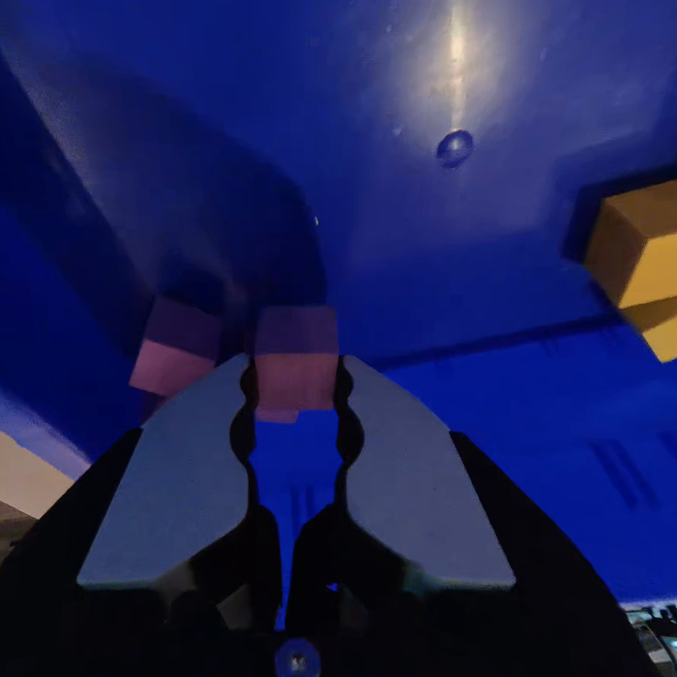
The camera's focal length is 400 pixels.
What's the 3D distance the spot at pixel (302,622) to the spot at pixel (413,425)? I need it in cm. roughly 6.3 cm
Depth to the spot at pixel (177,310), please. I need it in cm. Estimated at 13.9 cm.
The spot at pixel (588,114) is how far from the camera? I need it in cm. 12.6 cm.
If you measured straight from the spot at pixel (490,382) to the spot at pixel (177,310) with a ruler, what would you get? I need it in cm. The distance is about 13.1 cm.
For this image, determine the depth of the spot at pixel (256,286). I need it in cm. That's 14.7 cm.
